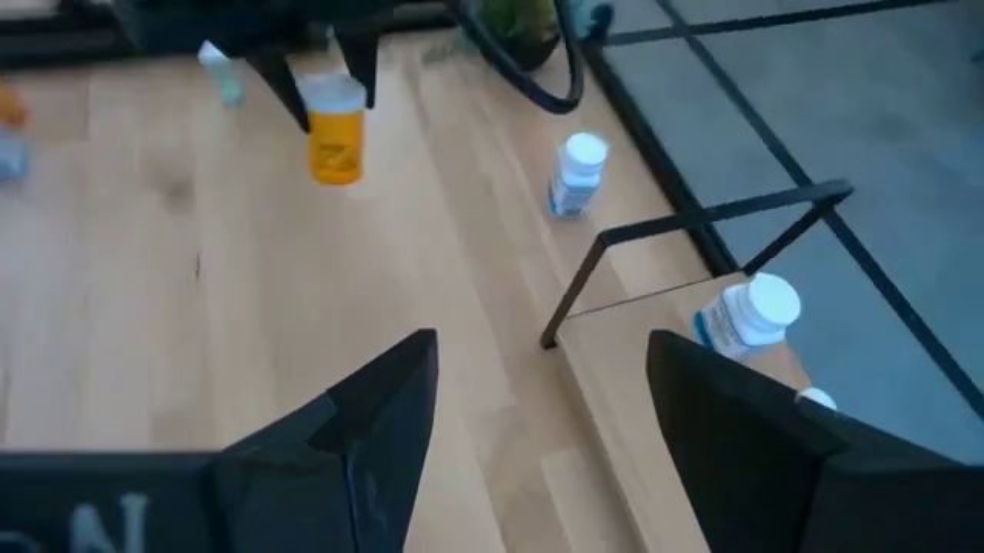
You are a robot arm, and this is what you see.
[request] Would the centre of the photo get closer to the small bottle at (740, 324) if the small bottle at (740, 324) were nudged slightly leftward?
[reply] yes
[request] Is the pixel column number of the small bottle at (740, 324) higher than that of the image's centre column?
[reply] yes
[request] A caption banner slides in from one edge of the photo. From which edge, top or bottom, must it come to cover the small bottle at (740, 324) before the orange medicine bottle at (332, 92)?
[reply] bottom
[request] If an object at the centre and the orange medicine bottle at (332, 92) were listed from left to right, would the orange medicine bottle at (332, 92) be listed before or after the centre object?
[reply] before
